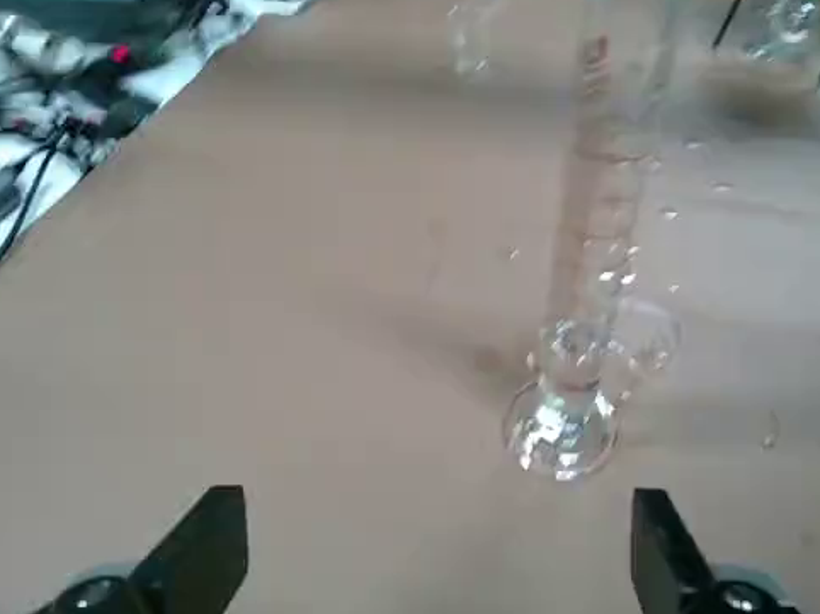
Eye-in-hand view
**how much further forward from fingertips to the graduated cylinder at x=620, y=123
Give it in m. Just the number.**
0.079

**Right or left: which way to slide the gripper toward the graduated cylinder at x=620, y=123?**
right

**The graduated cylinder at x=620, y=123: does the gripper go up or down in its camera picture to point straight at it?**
up

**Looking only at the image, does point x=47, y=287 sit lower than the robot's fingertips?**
no

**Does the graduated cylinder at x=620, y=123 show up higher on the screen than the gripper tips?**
yes

